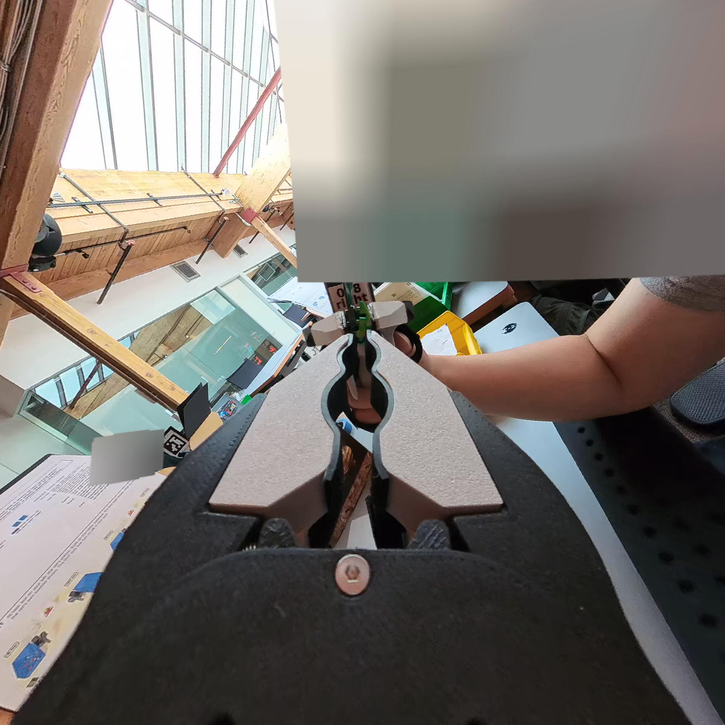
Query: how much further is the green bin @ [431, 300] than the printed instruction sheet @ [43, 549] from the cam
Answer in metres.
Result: 0.438 m
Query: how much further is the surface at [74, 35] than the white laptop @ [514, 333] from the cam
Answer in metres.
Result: 1.045 m
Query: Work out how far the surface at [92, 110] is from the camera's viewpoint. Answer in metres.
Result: 3.844 m
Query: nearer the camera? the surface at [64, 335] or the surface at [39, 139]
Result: The surface at [39, 139]
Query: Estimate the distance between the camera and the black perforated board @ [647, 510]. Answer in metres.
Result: 0.282 m
